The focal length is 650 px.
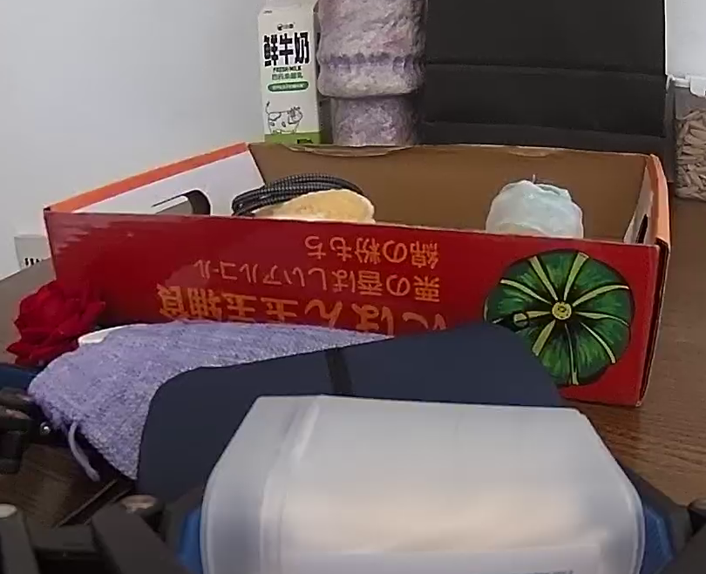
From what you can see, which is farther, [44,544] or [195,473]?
[195,473]

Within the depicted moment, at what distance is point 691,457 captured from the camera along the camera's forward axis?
0.688 feet

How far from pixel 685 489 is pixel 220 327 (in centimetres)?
19.9

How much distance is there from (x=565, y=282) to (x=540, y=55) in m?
0.45

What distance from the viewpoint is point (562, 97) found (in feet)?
1.99

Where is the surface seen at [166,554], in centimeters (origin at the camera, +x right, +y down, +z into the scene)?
(-2.5, 3.5, 7.8)

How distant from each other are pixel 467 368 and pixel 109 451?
129 mm

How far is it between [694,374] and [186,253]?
0.806 ft

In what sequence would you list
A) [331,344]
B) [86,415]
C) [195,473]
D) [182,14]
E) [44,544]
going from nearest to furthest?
[44,544], [195,473], [86,415], [331,344], [182,14]

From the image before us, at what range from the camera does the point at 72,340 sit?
1.006 feet

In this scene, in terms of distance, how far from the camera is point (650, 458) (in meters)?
0.21

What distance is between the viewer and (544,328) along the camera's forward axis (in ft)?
0.81

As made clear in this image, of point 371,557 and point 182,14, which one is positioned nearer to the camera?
point 371,557

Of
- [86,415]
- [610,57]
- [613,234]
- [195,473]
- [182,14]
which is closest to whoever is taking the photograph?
[195,473]

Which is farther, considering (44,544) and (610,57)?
(610,57)

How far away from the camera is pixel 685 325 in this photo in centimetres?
31.6

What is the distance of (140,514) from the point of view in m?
0.09

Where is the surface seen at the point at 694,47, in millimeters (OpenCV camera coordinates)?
(373, -275, 618)

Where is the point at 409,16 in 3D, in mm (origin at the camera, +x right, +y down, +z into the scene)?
(56, -301, 673)

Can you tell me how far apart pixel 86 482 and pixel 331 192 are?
21.7 cm

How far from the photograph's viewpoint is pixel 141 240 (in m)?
0.32

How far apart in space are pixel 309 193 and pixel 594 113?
0.36 meters

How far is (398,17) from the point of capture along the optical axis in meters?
0.67
